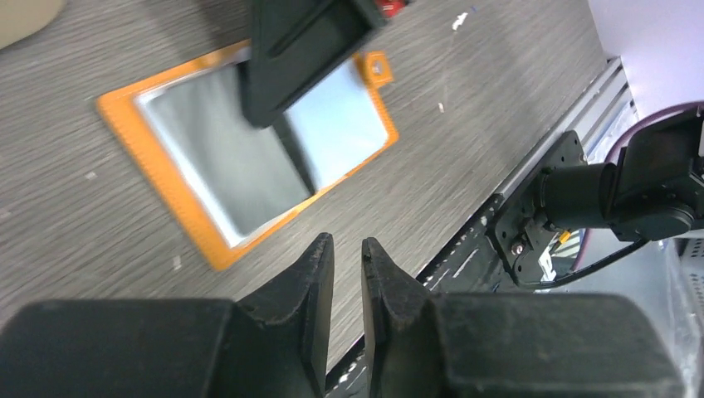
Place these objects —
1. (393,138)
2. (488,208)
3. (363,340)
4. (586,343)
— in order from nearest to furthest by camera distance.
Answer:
1. (586,343)
2. (363,340)
3. (393,138)
4. (488,208)

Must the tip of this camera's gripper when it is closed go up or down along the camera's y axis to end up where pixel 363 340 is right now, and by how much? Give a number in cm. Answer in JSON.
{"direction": "down", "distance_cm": 7.9}

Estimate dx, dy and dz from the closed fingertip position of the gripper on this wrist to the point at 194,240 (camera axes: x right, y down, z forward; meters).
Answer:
(-0.082, 0.003, 0.042)

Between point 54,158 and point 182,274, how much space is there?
78 mm

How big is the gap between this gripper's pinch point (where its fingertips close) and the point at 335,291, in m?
0.099

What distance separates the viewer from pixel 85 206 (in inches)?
6.54

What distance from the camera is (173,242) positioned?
186mm

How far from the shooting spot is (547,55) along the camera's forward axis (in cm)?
41.0

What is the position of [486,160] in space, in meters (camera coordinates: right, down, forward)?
(0.127, -0.038, 0.336)

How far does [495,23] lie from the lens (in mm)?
356

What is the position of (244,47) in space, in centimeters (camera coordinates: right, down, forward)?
(-6.3, -9.0, 20.9)

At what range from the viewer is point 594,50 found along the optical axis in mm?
482

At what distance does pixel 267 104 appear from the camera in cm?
18.4

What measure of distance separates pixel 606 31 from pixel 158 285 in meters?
0.626

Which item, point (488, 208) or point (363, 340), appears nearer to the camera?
point (363, 340)

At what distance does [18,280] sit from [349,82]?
0.664 feet

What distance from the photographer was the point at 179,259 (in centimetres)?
18.7

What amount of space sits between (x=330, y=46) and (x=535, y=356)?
16.4 cm

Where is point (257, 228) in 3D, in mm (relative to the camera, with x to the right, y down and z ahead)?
(-53, 15, 203)

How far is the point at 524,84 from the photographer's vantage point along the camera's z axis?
1.243ft

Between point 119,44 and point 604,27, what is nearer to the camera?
point 119,44

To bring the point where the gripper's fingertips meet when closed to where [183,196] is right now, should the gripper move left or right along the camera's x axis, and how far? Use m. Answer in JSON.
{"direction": "left", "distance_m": 0.085}

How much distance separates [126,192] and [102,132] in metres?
0.031

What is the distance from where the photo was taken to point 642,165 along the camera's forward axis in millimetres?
280

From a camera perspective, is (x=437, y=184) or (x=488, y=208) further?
(x=488, y=208)

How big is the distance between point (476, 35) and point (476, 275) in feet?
0.739

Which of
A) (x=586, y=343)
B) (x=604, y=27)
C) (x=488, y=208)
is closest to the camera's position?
(x=586, y=343)
